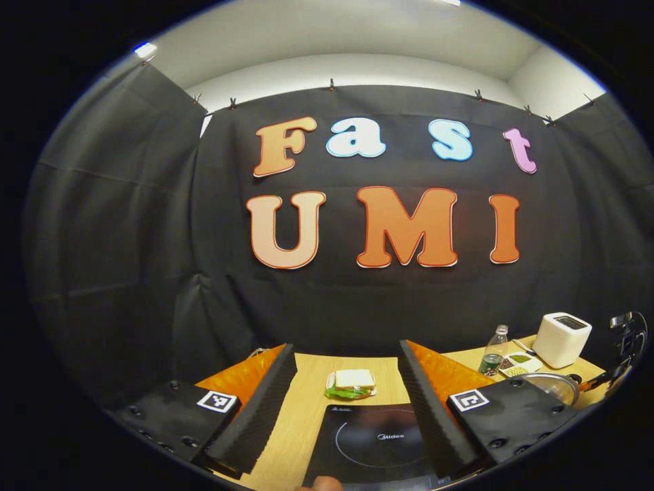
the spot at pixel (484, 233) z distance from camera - 65.1 cm.
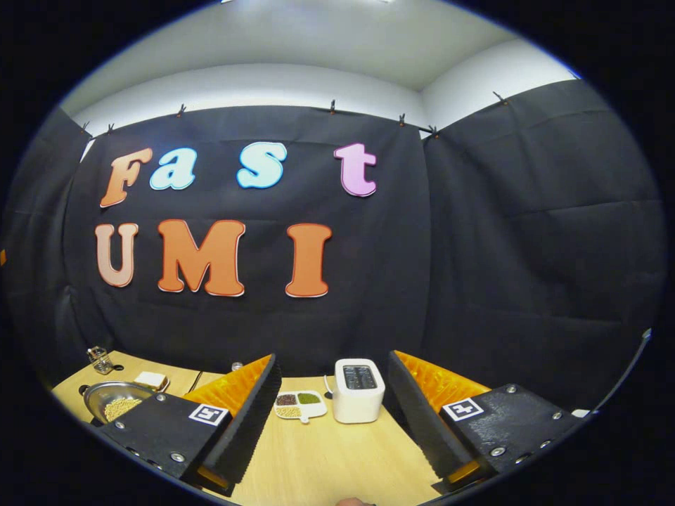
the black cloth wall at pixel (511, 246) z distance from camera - 60.4 cm.
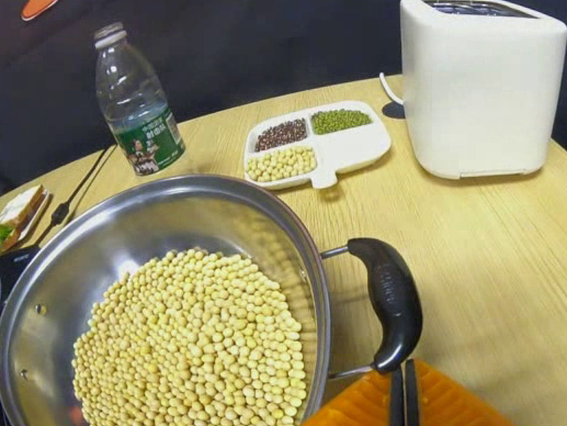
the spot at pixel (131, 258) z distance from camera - 28.3 cm.
